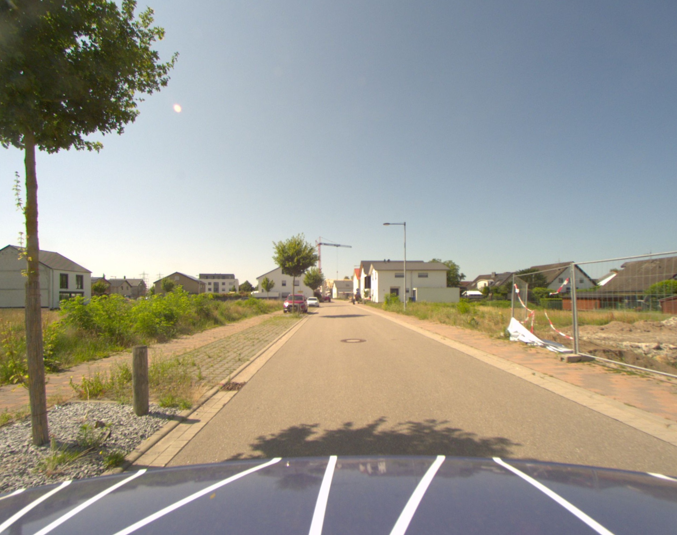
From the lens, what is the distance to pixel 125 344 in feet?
28.7

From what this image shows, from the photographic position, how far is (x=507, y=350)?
8416 millimetres

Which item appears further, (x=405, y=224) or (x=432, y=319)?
(x=405, y=224)

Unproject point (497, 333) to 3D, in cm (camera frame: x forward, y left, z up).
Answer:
(1133, -569, -238)

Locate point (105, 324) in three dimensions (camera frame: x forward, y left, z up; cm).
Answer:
(994, 746, -182)

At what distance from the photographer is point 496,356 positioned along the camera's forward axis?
7738 mm

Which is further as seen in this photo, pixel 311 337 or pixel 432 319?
pixel 432 319

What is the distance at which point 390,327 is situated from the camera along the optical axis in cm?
1501

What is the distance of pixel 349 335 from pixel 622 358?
8.17 metres

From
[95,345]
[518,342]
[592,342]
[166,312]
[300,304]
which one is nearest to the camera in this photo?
[95,345]

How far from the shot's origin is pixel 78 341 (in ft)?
26.9

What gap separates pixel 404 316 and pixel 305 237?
8.99 meters

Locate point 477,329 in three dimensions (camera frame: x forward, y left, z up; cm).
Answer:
(1202, -528, -238)

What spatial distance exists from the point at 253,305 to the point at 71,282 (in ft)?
138

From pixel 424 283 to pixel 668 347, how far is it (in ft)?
149

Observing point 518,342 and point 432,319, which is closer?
point 518,342

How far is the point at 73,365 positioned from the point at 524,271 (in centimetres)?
8236

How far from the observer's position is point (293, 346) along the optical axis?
10.2 meters

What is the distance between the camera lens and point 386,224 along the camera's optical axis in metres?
22.8

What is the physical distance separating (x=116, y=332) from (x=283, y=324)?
9.18m

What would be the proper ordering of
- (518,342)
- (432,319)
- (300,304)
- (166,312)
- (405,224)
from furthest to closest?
(300,304) > (405,224) > (432,319) > (166,312) > (518,342)

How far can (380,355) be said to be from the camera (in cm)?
841

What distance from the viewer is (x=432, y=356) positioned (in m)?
8.16
